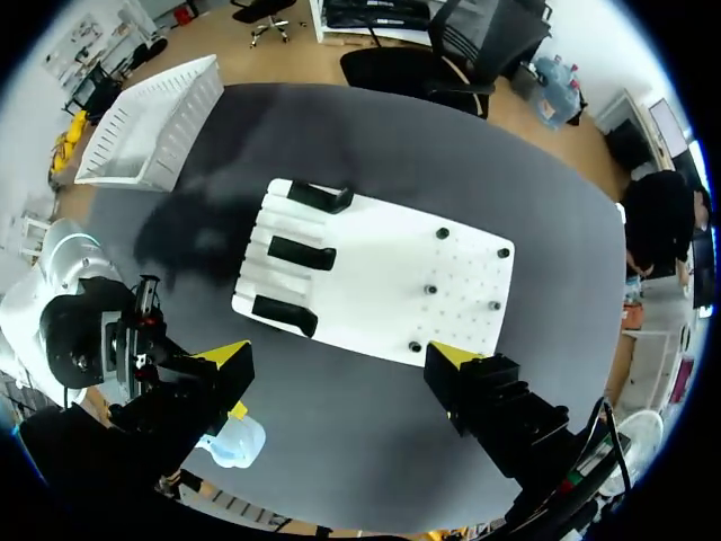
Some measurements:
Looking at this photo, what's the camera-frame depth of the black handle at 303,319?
20.8 cm
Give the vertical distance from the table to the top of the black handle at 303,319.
4.5 cm
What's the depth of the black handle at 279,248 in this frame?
22.1 cm
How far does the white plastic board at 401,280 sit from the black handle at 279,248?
12.3 cm
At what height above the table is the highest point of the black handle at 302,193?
4.3 cm
